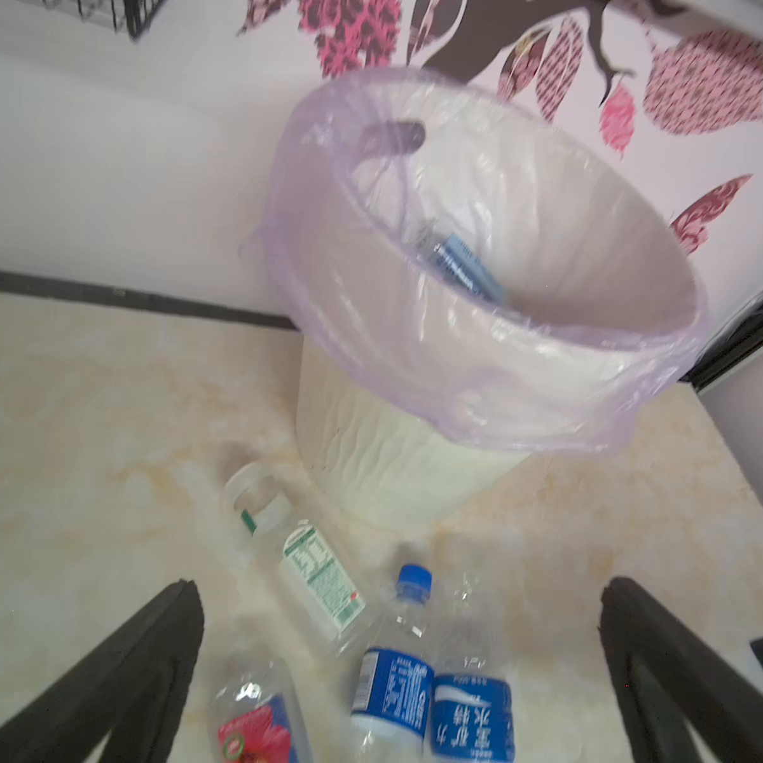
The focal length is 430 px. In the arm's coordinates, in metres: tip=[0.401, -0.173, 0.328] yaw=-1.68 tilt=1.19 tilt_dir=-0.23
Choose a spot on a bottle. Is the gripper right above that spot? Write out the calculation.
Bottle: at (392, 695)
Where the gripper would land: (278, 710)
Gap right in the picture: about 0.079 m
Gap up in the picture: about 0.009 m
Picture right, in the arm's axes = (cos(yaw), sin(yaw)) = (cos(-1.68), sin(-1.68)) = (-0.109, -0.994)
Picture up, in the arm's axes = (-sin(yaw), cos(yaw)) = (0.994, -0.109)
Move = gap right * picture right + gap up * picture up = 0.079 * (-0.109, -0.994) + 0.009 * (0.994, -0.109) = (0.000, -0.080) m
Target = tip + move = (0.401, -0.173) + (0.000, -0.080) = (0.401, -0.253) m
Distance to move = sqrt(0.000^2 + (-0.080)^2) = 0.080 m
Lined up (within 0.02 m)? 0.080 >= 0.02, so no
